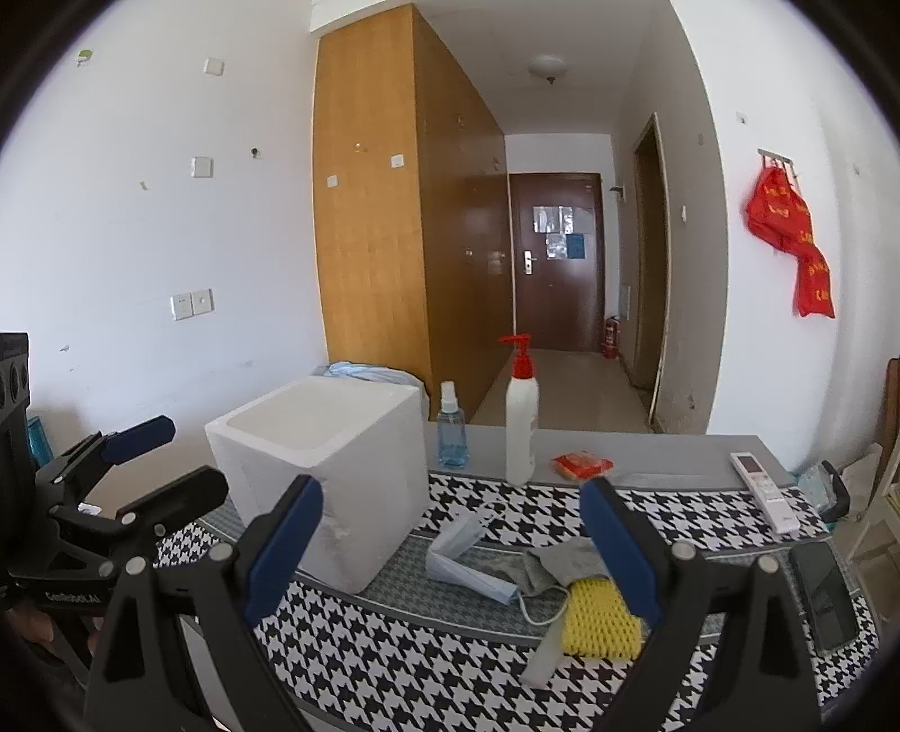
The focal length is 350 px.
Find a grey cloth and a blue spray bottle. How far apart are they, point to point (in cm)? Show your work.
Grey cloth: pixel (562, 562), depth ≈ 27.6 cm
Blue spray bottle: pixel (451, 428), depth ≈ 48.9 cm
Difference in the image plane ≈ 14.3 cm
Depth difference = 48.9 - 27.6 = 21.3 cm
Distance = sqrt(difference in the image plane^2 + depth difference^2) = sqrt(14.3^2 + 21.3^2) = 25.7 cm
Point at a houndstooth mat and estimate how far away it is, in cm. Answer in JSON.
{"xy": [450, 665], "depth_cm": 21.4}
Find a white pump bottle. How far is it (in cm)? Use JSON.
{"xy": [520, 416], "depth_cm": 41.7}
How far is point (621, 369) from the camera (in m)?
3.099
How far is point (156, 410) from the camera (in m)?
0.840
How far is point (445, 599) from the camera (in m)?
0.284
